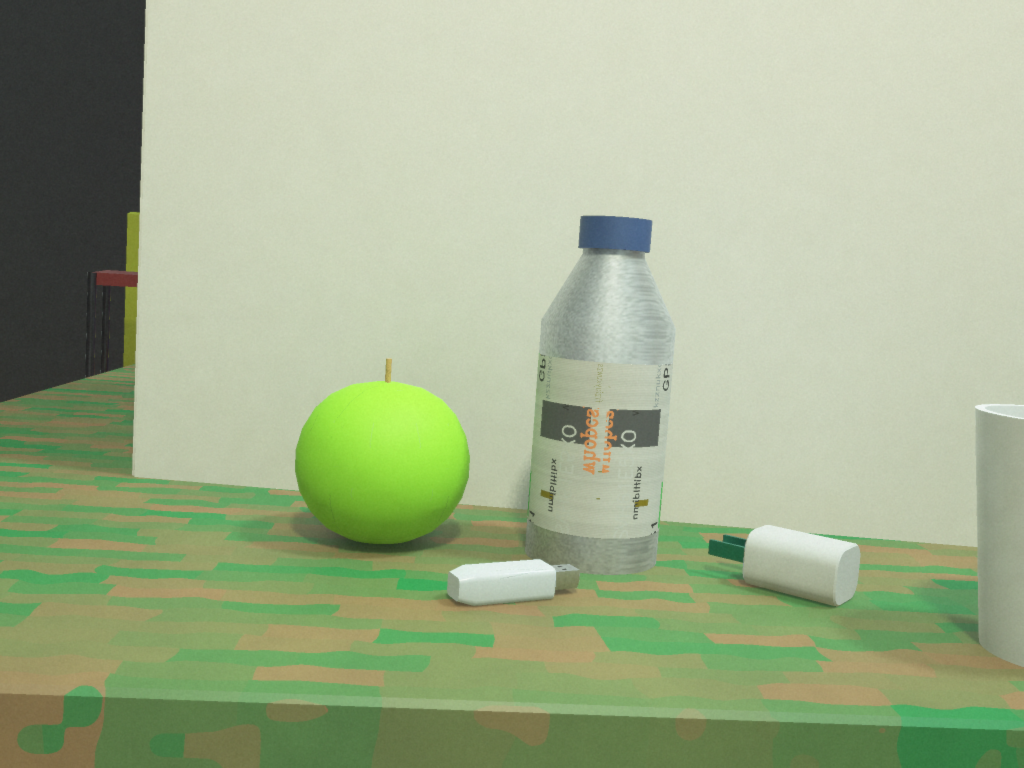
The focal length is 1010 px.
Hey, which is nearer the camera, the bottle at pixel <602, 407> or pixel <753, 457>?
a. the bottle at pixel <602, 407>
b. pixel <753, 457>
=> a.
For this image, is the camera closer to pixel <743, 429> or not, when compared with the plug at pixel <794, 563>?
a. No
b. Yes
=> a.
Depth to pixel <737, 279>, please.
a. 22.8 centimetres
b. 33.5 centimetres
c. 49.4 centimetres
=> c.
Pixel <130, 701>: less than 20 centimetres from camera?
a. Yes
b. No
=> b.
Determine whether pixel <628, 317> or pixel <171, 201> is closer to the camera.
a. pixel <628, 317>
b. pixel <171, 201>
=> a.
